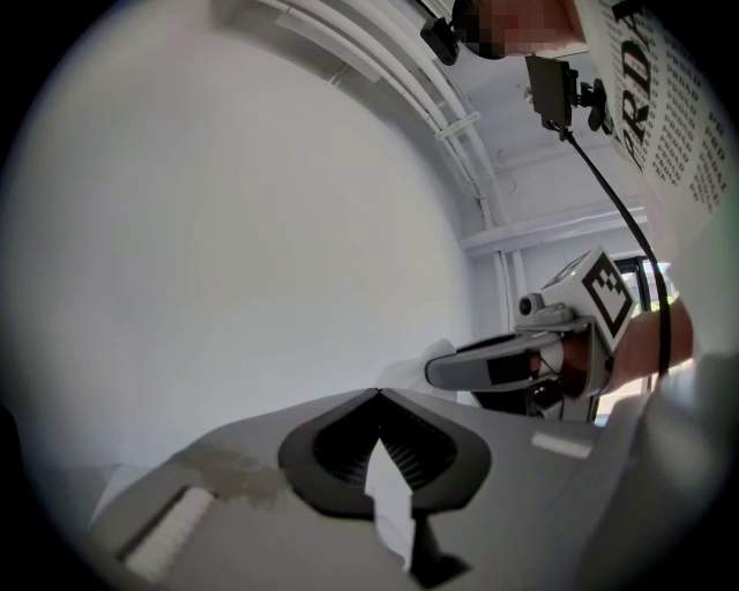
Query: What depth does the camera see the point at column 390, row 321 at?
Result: Approximately 763 mm
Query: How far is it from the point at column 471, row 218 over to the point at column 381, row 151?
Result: Approximately 1401 mm
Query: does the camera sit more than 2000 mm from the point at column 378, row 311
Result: No
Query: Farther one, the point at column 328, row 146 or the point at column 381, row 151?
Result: The point at column 381, row 151
